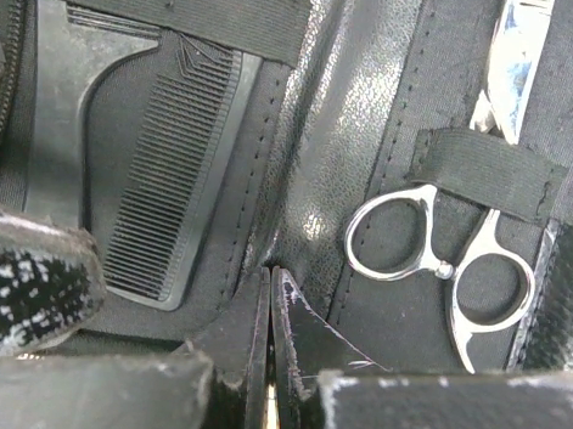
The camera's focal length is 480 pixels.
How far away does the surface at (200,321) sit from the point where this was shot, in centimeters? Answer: 15.1
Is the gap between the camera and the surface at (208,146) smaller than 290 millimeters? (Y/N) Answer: Y.
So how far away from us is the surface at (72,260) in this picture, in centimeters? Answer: 5.9
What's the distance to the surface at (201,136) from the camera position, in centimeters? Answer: 14.1
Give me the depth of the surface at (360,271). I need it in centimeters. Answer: 14.3
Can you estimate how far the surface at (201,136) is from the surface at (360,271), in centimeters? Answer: 6.2
